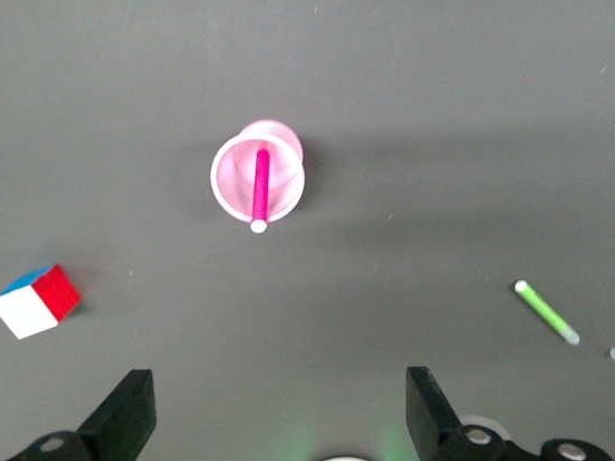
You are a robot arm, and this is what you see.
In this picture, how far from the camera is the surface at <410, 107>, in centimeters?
Roughly 48.4 cm
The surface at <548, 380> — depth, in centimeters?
Roughly 62.9 cm
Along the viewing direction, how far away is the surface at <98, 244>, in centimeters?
Roughly 55.6 cm
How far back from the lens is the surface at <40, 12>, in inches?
Roughly 17.8 in
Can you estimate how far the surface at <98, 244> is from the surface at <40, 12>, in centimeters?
Roughly 26.9 cm
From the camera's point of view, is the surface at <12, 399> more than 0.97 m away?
No
